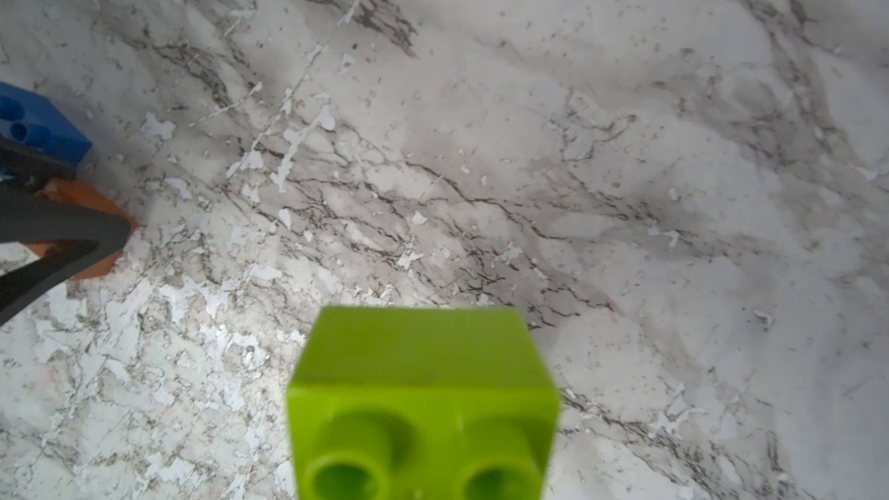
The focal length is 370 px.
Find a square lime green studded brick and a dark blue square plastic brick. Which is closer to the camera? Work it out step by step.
Square lime green studded brick: at (423, 401), depth ~ 5.4 cm
Dark blue square plastic brick: at (29, 125), depth ~ 15.5 cm
Compare the depths: 5.4 < 15.5
Closer: square lime green studded brick
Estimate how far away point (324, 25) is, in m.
0.171
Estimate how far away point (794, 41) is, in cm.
16.9
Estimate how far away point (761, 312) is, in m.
0.183
